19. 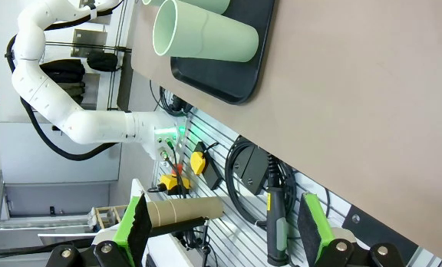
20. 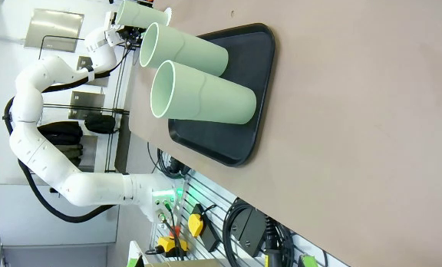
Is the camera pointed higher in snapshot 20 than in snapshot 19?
yes
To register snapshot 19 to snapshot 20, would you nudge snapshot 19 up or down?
down
